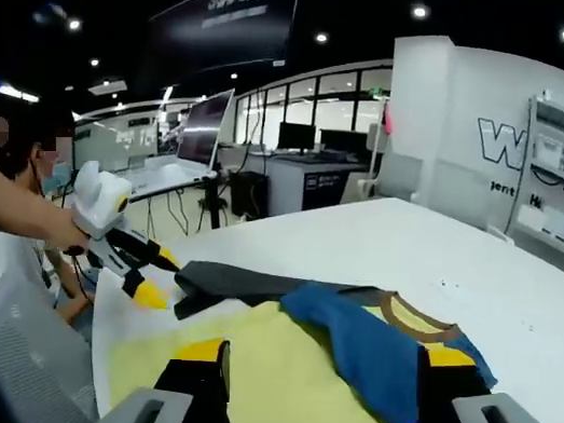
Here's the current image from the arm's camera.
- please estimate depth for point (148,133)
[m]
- The camera is 5.270 m from point (148,133).
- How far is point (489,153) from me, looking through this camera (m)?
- It's 1.604 m away.
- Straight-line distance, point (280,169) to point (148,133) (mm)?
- approx 5012 mm
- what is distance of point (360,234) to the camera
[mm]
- Approximately 580 mm.
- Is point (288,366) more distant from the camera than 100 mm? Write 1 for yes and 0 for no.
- 1
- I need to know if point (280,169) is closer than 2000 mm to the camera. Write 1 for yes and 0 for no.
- 0
